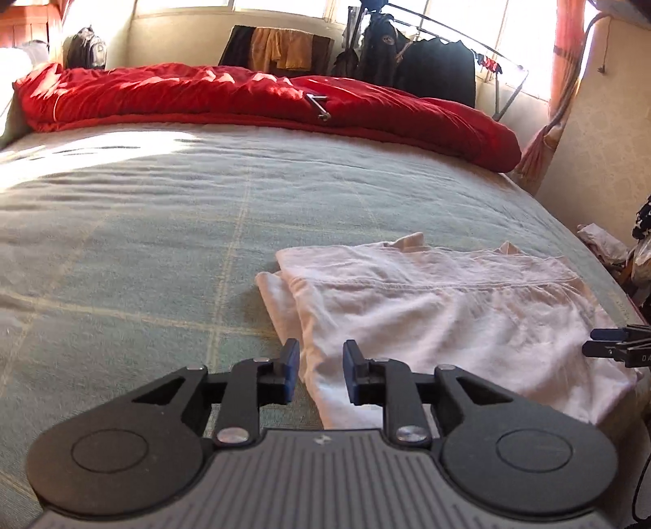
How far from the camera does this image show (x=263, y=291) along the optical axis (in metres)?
0.225

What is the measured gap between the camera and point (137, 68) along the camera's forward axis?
31.57 inches

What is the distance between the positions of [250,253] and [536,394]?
0.927 feet

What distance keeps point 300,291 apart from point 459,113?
3.683 ft

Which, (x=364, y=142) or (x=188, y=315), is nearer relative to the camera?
(x=188, y=315)

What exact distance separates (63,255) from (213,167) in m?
0.273

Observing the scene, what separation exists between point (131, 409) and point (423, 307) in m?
0.229

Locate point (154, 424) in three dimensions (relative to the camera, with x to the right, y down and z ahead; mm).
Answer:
(-40, 35, 57)

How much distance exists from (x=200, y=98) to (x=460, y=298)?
0.753 m

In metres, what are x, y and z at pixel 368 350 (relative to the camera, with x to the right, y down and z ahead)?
(0.031, 0.051, 0.199)

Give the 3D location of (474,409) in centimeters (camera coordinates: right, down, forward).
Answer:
(3.9, 3.4, 6.4)

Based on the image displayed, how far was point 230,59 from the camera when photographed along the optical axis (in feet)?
4.517

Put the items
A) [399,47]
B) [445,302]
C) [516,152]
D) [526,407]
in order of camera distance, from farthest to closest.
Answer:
[399,47], [516,152], [445,302], [526,407]

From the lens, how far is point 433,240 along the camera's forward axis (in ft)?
1.196

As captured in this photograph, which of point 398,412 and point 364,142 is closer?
point 398,412

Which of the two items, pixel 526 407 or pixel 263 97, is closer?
pixel 526 407

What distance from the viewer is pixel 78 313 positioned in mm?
172

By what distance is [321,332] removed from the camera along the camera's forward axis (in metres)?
0.198

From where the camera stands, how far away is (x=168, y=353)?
17.3 centimetres

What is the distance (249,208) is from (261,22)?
7.484ft

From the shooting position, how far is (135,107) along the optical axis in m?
0.602

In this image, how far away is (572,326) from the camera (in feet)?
0.895

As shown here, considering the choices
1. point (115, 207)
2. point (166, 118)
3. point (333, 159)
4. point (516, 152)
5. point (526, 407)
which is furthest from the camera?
point (516, 152)
